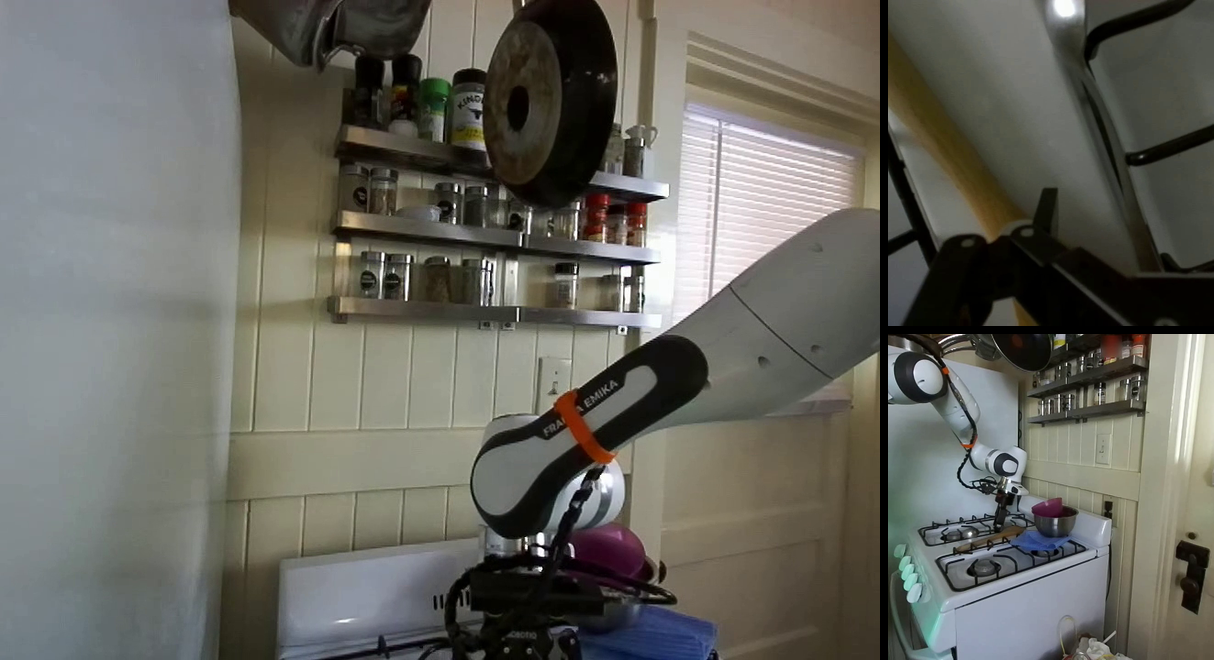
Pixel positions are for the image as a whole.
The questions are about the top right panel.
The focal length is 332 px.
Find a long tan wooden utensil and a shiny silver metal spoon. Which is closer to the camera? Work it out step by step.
Long tan wooden utensil: pixel (923, 122), depth ≈ 15.8 cm
Shiny silver metal spoon: pixel (1115, 141), depth ≈ 17.9 cm
Compare the depths: 15.8 < 17.9
Answer: long tan wooden utensil
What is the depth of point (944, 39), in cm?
17.0
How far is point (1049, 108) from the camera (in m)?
0.174
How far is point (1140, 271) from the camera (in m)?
0.181
